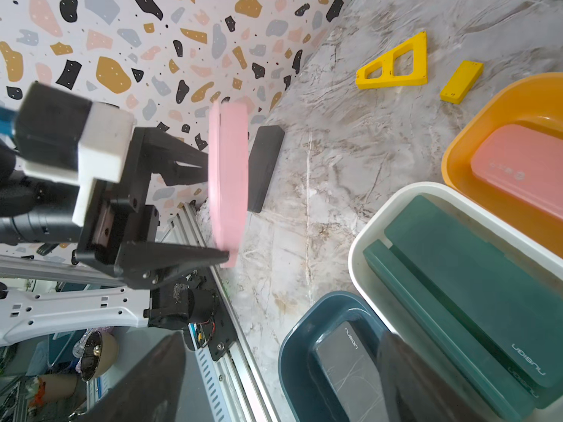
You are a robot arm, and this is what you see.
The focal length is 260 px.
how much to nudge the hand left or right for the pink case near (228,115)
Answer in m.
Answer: 0.035 left
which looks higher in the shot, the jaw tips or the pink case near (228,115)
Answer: The pink case near (228,115)
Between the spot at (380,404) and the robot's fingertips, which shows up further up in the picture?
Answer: The robot's fingertips
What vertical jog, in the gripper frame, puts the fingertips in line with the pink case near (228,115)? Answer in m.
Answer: 0.062 up
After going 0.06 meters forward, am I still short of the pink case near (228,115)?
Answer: Yes
